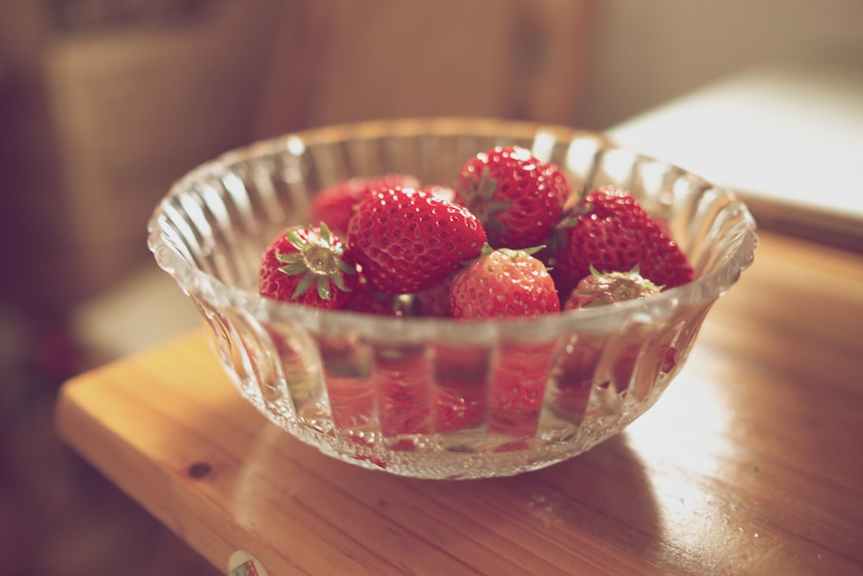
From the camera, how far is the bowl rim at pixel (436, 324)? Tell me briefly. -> 23.1 centimetres from the camera.
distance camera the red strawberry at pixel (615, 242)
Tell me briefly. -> Approximately 28.4 centimetres.
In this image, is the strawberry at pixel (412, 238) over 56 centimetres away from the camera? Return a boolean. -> False
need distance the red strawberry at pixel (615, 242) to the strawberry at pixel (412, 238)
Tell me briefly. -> 5.6 centimetres
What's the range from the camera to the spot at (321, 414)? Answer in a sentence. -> The spot at (321, 414) sits about 26.4 centimetres away.
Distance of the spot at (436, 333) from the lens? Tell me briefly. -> About 23.1 centimetres.
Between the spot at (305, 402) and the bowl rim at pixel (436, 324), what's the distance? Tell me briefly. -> Around 5.1 centimetres, point to point.
